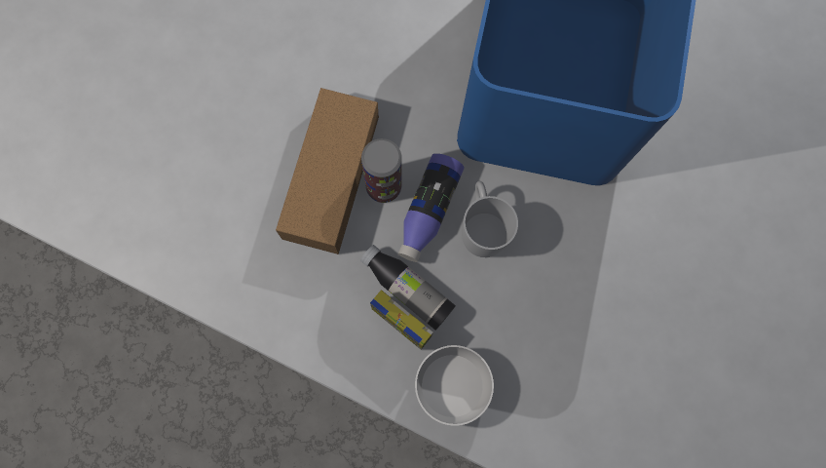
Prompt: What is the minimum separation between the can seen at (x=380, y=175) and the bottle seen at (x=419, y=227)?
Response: 2cm

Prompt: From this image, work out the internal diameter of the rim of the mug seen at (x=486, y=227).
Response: 7cm

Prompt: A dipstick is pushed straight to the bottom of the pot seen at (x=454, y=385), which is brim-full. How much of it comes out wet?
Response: 4cm

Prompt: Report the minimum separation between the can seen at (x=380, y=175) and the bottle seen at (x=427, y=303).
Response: 7cm

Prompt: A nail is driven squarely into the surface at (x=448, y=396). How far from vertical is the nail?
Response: 0 deg

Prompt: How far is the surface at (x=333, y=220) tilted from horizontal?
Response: 0 deg

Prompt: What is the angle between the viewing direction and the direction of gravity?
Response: 13 deg

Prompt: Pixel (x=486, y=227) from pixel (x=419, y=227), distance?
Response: 11cm

